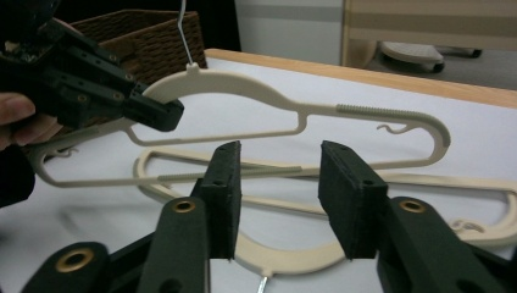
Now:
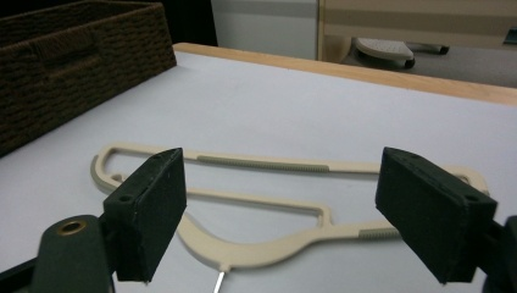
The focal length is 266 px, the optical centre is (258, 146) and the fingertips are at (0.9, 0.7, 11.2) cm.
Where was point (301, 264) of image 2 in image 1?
[343, 272]
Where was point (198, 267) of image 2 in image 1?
[240, 271]
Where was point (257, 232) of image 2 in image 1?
[297, 239]
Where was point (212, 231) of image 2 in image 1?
[253, 236]
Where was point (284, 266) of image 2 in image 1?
[326, 274]
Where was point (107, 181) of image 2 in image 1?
[150, 184]
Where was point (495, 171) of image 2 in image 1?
out of view
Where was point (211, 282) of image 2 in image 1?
[253, 286]
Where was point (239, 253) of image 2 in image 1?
[281, 259]
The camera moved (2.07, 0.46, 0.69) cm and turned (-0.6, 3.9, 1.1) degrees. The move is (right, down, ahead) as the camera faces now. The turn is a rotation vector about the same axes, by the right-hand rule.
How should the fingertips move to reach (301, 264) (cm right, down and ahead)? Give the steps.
Same point in image 1: (343, 272)
Lens distortion: small
Without the rotation = (343, 272) rotated by (0.6, -3.9, -1.1) degrees = (325, 265)
Parallax in x = 325 - 301 = 24 px
Pixels from centre = 325 - 258 = 67 px
Depth = (focal length × move right - pixels from centre × move ahead) / parallax = (266 × 2.07 - 67 × 0.69) / 24 = (550.62 - 46.23) / 24 = 504.39 / 24 = 21.0 cm
Right of the camera = (x - centre x) × depth / focal length = (301 - 258) × 21.0 / 266 = 3.4 cm
Down from the camera = (y - centre y) × depth / focal length = (264 - 146) × 21.0 / 266 = 9.3 cm
From the fingertips = (right, down, depth) - fingertips = (3.4, 9.3, 21.0) - (0.9, 0.7, 11.2) = (2.5, 8.6, 9.8) cm
Between the fingers? no
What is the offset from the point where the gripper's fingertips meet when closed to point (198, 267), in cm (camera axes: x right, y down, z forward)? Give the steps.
Same point in image 1: (240, 271)
Lens distortion: small
Without the rotation = (240, 271) rotated by (0.6, -3.9, -1.1) degrees = (224, 269)
Parallax in x = 224 - 198 = 26 px
Pixels from centre = 224 - 258 = -34 px
Depth = (focal length × move right - pixels from centre × move ahead) / parallax = (266 × 2.07 - (-34) × 0.69) / 26 = (550.62 - (-23.46)) / 26 = 574.08 / 26 = 22.1 cm
Right of the camera = (x - centre x) × depth / focal length = (198 - 258) × 22.1 / 266 = -5.0 cm
Down from the camera = (y - centre y) × depth / focal length = (267 - 146) × 22.1 / 266 = 10.1 cm
From the fingertips = (right, down, depth) - fingertips = (-5.0, 10.1, 22.1) - (0.9, 0.7, 11.2) = (-5.9, 9.4, 10.9) cm
Between the fingers? no
